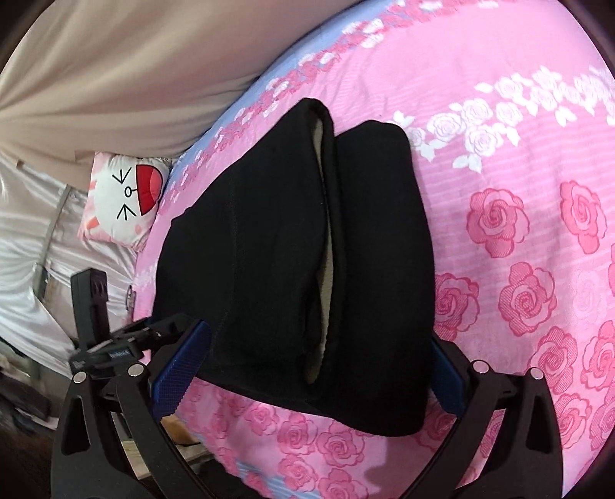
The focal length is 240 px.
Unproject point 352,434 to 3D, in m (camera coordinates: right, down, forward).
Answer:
(0.025, 0.096, 0.098)

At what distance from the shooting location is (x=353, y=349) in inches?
4.07

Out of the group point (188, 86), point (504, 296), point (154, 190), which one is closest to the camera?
point (504, 296)

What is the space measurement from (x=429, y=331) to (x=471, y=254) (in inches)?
1.63

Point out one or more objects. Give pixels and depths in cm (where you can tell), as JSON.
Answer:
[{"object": "white cartoon-face cushion", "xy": [123, 196], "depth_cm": 63.8}, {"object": "pants", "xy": [269, 269]}, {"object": "beige curtain", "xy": [135, 77]}]

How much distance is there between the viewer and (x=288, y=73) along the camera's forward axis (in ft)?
1.062

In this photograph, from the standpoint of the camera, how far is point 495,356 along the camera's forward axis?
70 mm

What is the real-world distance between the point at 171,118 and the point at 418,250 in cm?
64.0

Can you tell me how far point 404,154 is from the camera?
0.392 ft

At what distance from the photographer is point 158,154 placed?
584 mm

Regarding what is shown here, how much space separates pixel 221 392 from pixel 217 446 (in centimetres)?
5.9

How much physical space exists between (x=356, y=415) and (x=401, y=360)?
0.116 feet

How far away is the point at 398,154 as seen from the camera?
4.72 inches

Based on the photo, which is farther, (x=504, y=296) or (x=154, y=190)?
(x=154, y=190)

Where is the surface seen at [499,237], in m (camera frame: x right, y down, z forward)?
(0.091, -0.008, 0.084)

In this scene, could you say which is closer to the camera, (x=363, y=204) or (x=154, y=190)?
(x=363, y=204)

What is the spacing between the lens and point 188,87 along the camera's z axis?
0.380m

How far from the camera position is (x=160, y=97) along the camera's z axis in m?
0.381
